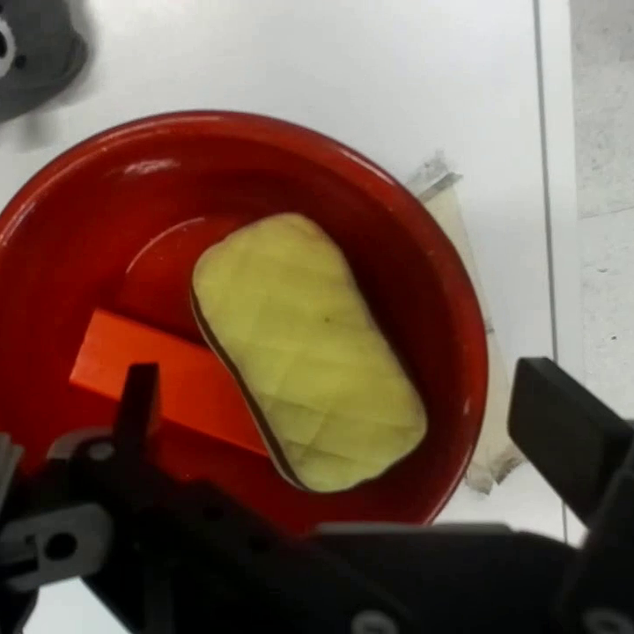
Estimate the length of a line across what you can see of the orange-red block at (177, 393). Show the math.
True span ≈ 3.0 cm
Edges: (166, 422), (196, 345)
Apparent span = sqrt((196 - 166)^2 + (422 - 345)^2) = 83 px
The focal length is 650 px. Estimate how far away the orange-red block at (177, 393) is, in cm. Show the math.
Depth = focal length * true span / apparent span = 650 * 3.0 / 83 = 23.5 cm
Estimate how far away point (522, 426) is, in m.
0.157
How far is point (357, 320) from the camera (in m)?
0.192
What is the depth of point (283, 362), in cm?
18.9
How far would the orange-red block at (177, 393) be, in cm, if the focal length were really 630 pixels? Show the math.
Depth = focal length * true span / apparent span = 630 * 3.0 / 83 = 22.8 cm
